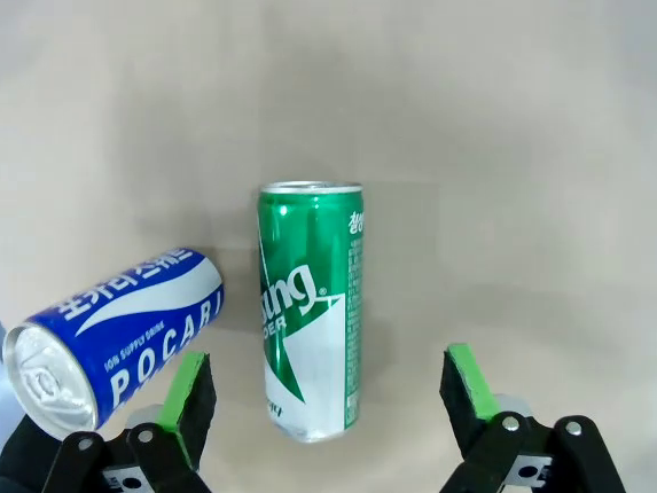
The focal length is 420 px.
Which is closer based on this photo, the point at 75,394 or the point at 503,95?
the point at 75,394

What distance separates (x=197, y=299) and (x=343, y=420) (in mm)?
100

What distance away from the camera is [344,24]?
20.6 centimetres

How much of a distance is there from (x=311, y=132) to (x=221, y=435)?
0.711ft

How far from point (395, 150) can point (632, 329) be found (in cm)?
19.1

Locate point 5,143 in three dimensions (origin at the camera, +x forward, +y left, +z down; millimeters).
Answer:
(259, 263, -83)

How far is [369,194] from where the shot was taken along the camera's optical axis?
22.4 centimetres

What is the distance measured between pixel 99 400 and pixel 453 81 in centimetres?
22.1

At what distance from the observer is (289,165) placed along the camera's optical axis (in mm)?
228

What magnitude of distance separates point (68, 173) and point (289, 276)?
7.51 inches

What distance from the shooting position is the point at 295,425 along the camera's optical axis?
0.677 ft

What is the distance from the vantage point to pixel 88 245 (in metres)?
0.261

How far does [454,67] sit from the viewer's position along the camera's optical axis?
0.664ft

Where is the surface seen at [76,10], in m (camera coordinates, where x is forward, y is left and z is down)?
(0.228, 0.183, -0.171)

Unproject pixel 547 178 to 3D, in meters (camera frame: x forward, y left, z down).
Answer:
(0.206, -0.121, -0.037)

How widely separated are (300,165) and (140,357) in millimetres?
131

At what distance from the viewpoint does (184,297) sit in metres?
0.201

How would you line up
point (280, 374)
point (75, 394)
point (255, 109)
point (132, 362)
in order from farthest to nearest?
point (255, 109) → point (280, 374) → point (132, 362) → point (75, 394)

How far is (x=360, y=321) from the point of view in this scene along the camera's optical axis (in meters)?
0.210

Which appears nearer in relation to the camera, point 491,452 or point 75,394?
point 491,452

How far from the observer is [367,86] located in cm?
21.2

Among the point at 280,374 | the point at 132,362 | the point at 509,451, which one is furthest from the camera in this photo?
the point at 280,374
